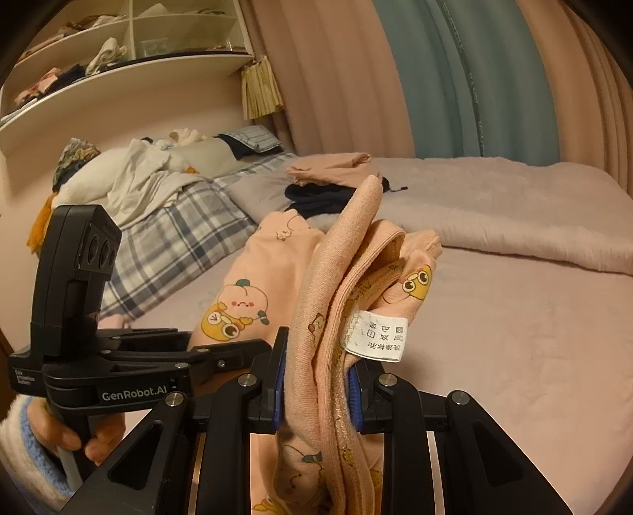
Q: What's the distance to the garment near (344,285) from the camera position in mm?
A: 92 mm
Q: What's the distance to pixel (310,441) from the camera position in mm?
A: 80 mm
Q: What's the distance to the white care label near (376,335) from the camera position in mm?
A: 97 mm
